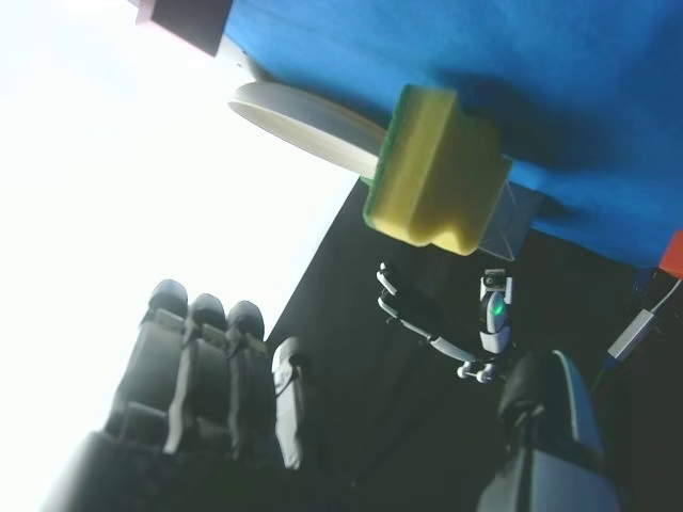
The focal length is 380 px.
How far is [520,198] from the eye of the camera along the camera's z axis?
0.304 m

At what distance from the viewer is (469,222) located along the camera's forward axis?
220 millimetres

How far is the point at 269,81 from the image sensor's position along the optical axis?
31.0 centimetres
